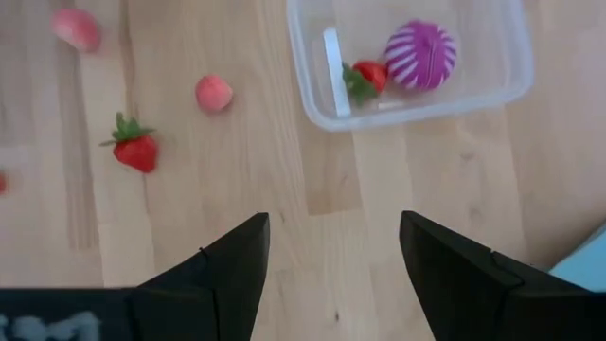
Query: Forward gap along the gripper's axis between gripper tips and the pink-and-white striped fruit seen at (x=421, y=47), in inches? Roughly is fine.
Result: Approx. 6 inches.
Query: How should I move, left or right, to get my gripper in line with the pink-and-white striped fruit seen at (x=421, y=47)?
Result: Right!
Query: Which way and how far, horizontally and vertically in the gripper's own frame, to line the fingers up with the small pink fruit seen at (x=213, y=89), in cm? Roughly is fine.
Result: Go 9 centimetres left and 3 centimetres up.
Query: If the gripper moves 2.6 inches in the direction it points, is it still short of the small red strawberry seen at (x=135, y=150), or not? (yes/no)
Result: yes
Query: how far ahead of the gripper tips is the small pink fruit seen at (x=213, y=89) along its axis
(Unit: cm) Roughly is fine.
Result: The small pink fruit seen at (x=213, y=89): 16 centimetres.
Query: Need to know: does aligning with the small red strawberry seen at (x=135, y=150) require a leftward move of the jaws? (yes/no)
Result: yes
